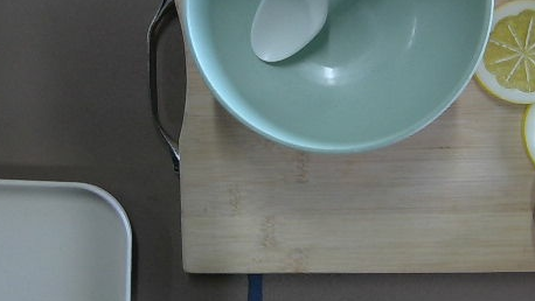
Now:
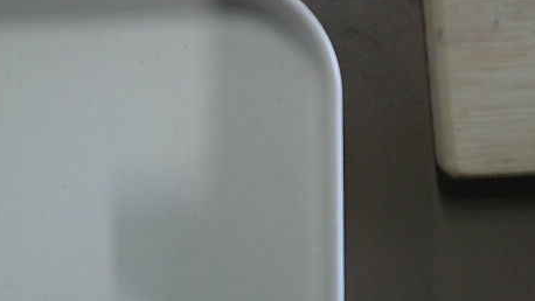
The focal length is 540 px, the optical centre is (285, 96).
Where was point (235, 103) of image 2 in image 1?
[97, 228]
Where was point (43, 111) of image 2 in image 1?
[4, 225]
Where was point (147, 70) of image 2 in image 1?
[56, 209]
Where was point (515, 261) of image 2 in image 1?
out of view
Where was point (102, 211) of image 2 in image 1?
[31, 275]
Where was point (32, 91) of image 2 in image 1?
out of view
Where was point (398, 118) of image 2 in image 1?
[172, 239]
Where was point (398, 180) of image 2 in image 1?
[170, 267]
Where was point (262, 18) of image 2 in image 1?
[112, 189]
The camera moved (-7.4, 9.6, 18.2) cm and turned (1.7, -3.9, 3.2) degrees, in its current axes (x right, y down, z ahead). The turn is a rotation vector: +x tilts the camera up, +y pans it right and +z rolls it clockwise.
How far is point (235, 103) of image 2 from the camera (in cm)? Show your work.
Same point in image 1: (97, 228)
Lens distortion: small
Corrected for the turn = (97, 228) rotated by (-1.7, 3.9, -3.2) degrees = (144, 251)
Parallax in y = 251 - 103 = 148 px
Pixels from centre = 251 - 96 = 155 px
Depth = (focal length · move down - pixels from centre · move ahead) / parallax = (540 · 9.6 - 155 · 18.2) / 148 = (5184 - 2821) / 148 = 2363 / 148 = 16.0 cm
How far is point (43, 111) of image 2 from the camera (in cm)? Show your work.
Same point in image 1: (4, 225)
Lens distortion: small
Corrected for the turn = (4, 225) rotated by (-1.7, 3.9, -3.2) degrees = (55, 252)
Parallax in y = 252 - 111 = 141 px
Pixels from centre = 252 - 96 = 156 px
Depth = (focal length · move down - pixels from centre · move ahead) / parallax = (540 · 9.6 - 156 · 18.2) / 141 = (5184 - 2839.2) / 141 = 2344.8 / 141 = 16.6 cm
